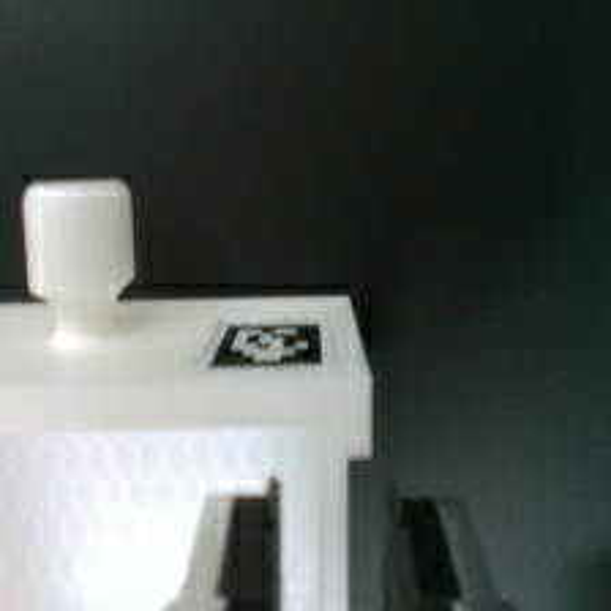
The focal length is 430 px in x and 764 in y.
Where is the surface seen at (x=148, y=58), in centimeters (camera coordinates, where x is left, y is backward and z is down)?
(6.9, -18.4, -5.8)

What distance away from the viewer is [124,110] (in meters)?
0.186

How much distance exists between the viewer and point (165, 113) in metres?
0.186

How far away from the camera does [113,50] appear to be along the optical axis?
0.603 feet

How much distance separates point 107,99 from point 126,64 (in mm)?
12

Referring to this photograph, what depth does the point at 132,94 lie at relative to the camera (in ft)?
0.608

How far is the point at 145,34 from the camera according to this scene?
0.600 ft

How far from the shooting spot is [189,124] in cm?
18.6

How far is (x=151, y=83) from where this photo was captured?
18.5 centimetres

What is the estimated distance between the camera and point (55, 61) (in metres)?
0.185

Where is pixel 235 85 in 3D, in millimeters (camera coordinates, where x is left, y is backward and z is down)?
(32, -184, -52)

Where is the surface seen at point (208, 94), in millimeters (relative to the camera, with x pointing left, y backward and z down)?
(43, -185, -50)

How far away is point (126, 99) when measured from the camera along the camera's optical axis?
0.186 meters
